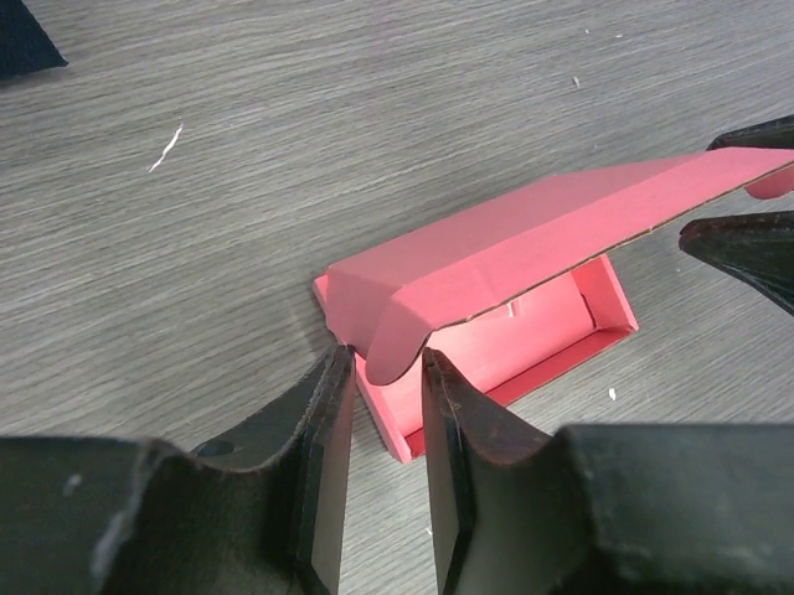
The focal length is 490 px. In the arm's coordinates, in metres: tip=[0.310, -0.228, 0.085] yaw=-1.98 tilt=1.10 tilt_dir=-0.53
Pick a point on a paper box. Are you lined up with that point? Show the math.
Paper box: at (505, 285)
Spot straight below the gripper: (387, 359)
Offset right in the picture ≈ 0.017 m
Offset up in the picture ≈ 0.013 m
Picture right, in the arm's axes = (cos(yaw), sin(yaw)) = (cos(-1.98), sin(-1.98)) = (-0.398, -0.917)
Picture up, in the arm's axes = (-sin(yaw), cos(yaw)) = (0.917, -0.398)
Move = offset right × picture right + offset up × picture up = 0.017 × (-0.398, -0.917) + 0.013 × (0.917, -0.398) = (0.005, -0.021) m
Target = tip + move = (0.310, -0.228) + (0.005, -0.021) = (0.315, -0.249) m
Length of the move = √(0.005² + (-0.021)²) = 0.022 m
Lined up (within 0.02 m)? 0.022 ≥ 0.02, so no
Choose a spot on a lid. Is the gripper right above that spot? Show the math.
Lid: at (448, 272)
Spot straight below the gripper: (387, 359)
Offset right in the picture ≈ 0.006 m
Offset up in the picture ≈ 0.018 m
Picture right, in the arm's axes = (cos(yaw), sin(yaw)) = (cos(-1.98), sin(-1.98)) = (-0.398, -0.917)
Picture up, in the arm's axes = (-sin(yaw), cos(yaw)) = (0.917, -0.398)
Move = offset right × picture right + offset up × picture up = 0.006 × (-0.398, -0.917) + 0.018 × (0.917, -0.398) = (0.014, -0.013) m
Target = tip + move = (0.310, -0.228) + (0.014, -0.013) = (0.324, -0.241) m
Length of the move = √(0.014² + (-0.013)²) = 0.019 m
Lined up (within 0.02 m)? 0.019 < 0.02, so yes
